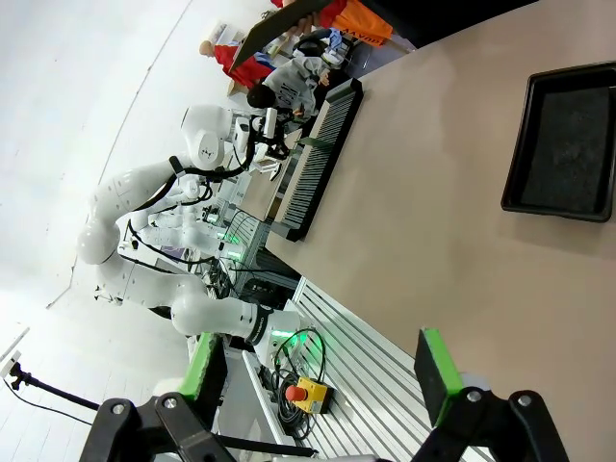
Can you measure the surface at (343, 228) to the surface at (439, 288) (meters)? 0.33
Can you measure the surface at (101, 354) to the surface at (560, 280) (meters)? 4.51
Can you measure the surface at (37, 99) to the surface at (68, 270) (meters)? 2.79
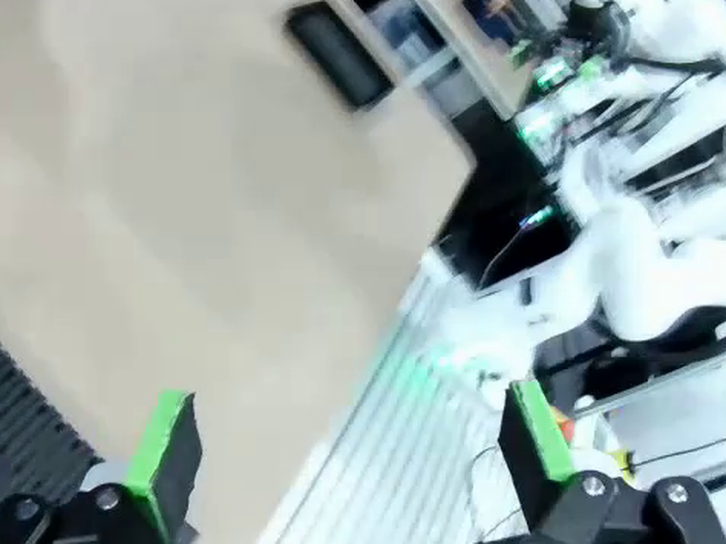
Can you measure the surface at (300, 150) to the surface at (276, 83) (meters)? 0.10
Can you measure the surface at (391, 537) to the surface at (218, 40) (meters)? 0.68
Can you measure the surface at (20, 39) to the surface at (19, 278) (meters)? 0.24
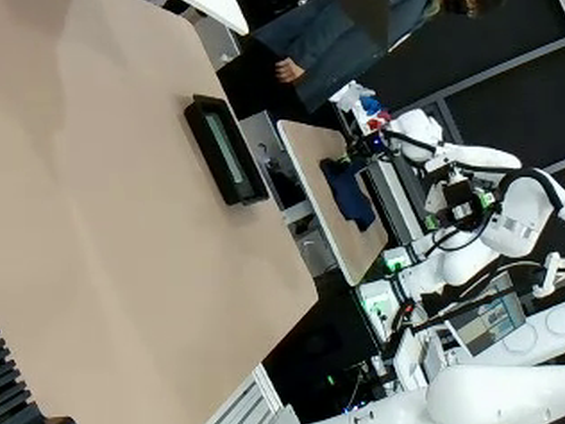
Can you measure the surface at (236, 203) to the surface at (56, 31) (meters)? 0.39
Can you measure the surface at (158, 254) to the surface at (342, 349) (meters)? 1.37
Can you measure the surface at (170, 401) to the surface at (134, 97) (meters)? 0.42
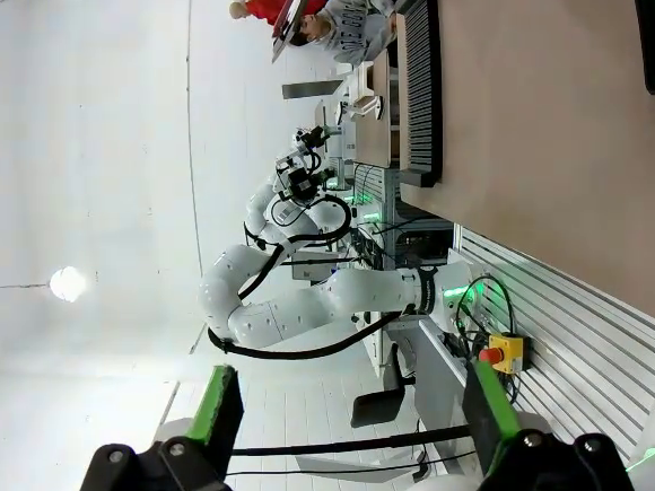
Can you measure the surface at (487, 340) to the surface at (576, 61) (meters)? 0.71
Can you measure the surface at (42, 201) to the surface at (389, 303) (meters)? 5.67
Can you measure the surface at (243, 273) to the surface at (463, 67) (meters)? 0.77
